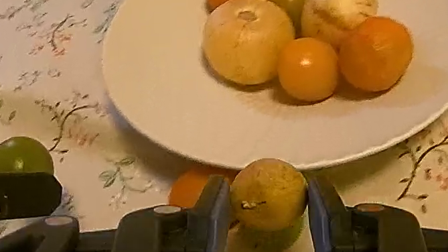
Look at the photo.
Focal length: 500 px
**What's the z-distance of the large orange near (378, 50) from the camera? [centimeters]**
23.1 centimeters.

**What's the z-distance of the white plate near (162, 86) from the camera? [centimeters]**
26.3 centimeters.

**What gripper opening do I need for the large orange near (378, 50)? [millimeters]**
34 millimeters.

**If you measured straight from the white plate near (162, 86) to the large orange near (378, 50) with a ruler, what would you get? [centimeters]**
11.4 centimeters.

